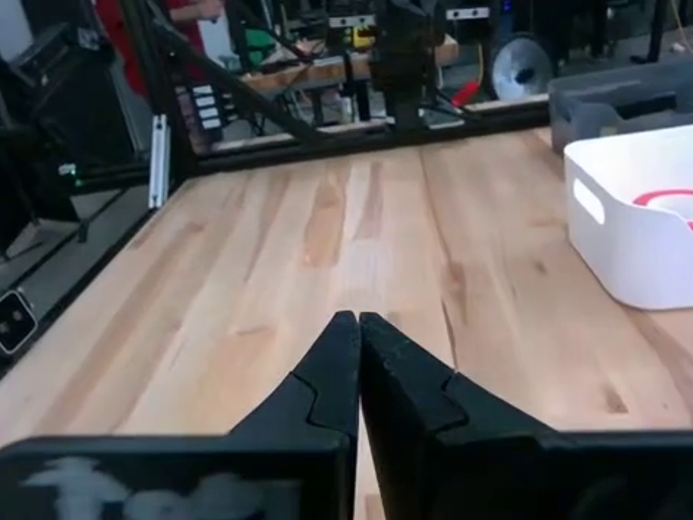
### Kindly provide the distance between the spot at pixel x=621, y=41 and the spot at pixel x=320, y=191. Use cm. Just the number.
405.2

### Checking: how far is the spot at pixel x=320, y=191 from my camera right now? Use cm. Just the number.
63.4

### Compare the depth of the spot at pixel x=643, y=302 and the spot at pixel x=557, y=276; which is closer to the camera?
spot at pixel x=643, y=302

